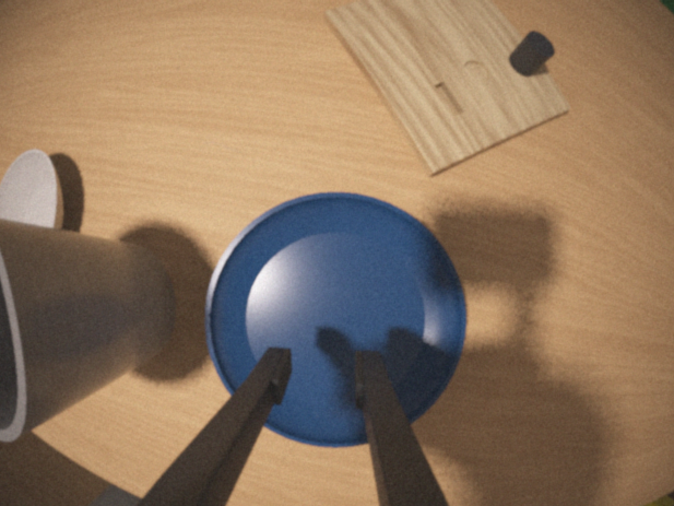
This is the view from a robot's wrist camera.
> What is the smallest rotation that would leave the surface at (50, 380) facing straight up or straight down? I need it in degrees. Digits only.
89
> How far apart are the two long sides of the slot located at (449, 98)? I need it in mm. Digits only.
8
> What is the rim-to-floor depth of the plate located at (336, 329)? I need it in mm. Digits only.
14
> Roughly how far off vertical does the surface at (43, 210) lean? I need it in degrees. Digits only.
90
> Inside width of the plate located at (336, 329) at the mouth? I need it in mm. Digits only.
140
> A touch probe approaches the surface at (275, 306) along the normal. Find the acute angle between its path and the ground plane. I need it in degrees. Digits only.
90
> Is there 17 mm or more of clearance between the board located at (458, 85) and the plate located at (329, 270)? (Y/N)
Y
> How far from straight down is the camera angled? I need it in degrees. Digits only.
2
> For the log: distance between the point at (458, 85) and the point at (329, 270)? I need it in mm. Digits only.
145
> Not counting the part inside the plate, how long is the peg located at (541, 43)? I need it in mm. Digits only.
29
